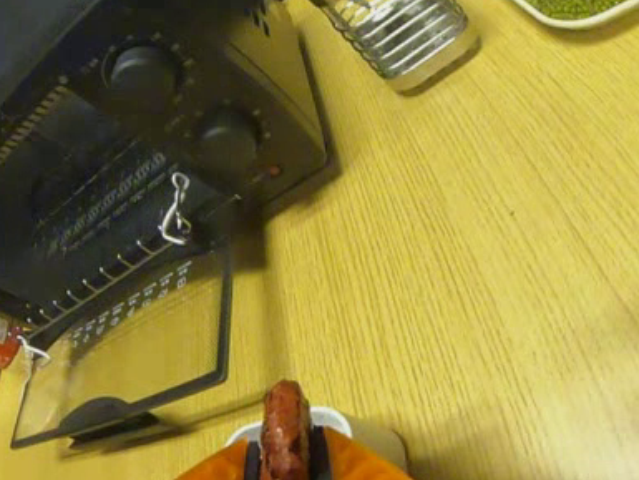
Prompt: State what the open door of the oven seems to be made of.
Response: It seems to be clear glass with a dark frame along its edge.

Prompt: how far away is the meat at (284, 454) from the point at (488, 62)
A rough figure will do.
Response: 0.28 meters

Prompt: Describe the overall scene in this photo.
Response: A black toaster oven with its glass door hanging open sits on a light wooden surface. At the bottom, an orange gripper holds a reddish-brown, sausage-like item above a white container. A clear ribbed glass object and part of a light dish with green contents are at the top.

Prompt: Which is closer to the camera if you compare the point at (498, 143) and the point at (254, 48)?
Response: the point at (498, 143)

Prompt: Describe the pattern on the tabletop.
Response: Fine, streaky wood grain

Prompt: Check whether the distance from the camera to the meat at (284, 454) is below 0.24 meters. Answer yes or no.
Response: yes

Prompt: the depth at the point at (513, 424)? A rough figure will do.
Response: 0.19 meters

